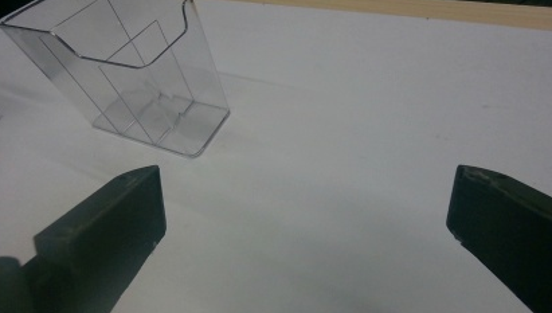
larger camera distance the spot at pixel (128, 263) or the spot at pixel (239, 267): The spot at pixel (239, 267)
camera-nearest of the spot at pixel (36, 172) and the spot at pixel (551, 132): The spot at pixel (551, 132)
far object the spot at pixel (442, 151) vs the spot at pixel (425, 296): The spot at pixel (442, 151)
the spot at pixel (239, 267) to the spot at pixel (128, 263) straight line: 11.4cm
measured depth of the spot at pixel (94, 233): 6.0cm
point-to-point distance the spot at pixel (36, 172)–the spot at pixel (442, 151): 32.7cm
